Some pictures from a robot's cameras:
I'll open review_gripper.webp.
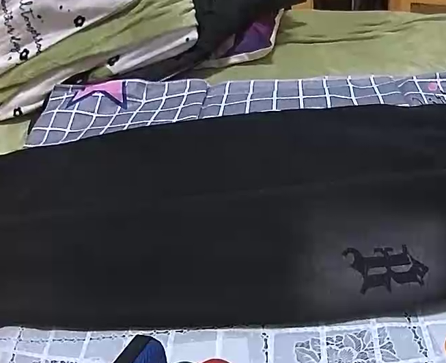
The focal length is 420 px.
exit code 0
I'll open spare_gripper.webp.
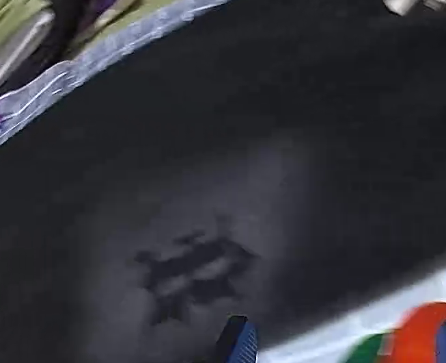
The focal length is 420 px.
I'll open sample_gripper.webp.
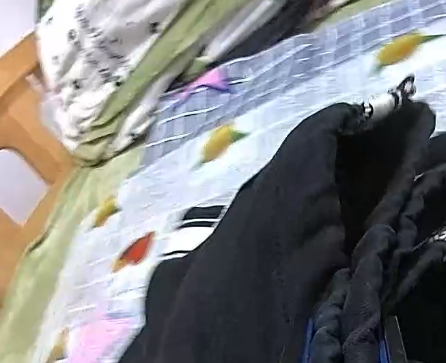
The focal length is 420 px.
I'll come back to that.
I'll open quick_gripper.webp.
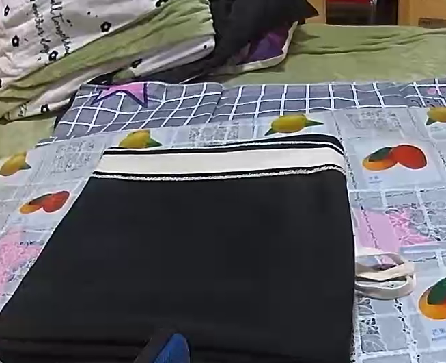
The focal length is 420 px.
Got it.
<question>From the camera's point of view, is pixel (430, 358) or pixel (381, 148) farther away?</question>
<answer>pixel (381, 148)</answer>
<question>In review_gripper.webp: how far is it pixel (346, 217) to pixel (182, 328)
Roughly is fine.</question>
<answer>roughly 0.19 m</answer>
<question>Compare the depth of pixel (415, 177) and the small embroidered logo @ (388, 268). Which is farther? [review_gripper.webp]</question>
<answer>pixel (415, 177)</answer>
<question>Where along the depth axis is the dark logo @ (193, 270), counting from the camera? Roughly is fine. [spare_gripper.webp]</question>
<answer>roughly 0.20 m</answer>
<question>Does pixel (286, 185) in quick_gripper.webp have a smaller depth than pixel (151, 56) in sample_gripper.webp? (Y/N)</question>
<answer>Y</answer>
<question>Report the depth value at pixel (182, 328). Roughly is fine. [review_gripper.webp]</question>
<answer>roughly 0.35 m</answer>
